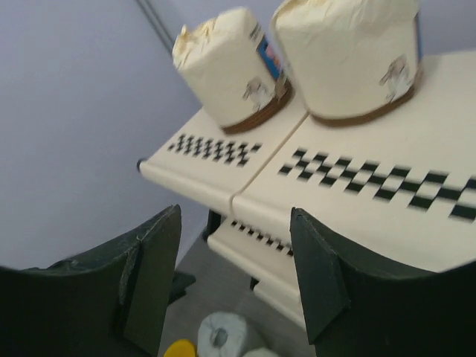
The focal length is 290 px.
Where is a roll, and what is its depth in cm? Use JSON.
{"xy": [225, 59], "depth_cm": 30.6}
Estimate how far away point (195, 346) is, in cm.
58.4
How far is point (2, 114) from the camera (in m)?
0.608
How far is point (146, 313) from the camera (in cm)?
9.5
